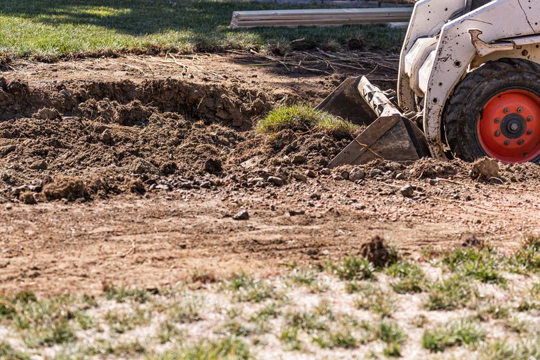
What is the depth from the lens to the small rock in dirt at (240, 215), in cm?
1041.4
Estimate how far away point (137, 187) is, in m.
11.70
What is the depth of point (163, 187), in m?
11.88
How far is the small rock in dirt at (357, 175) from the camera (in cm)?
1232.8
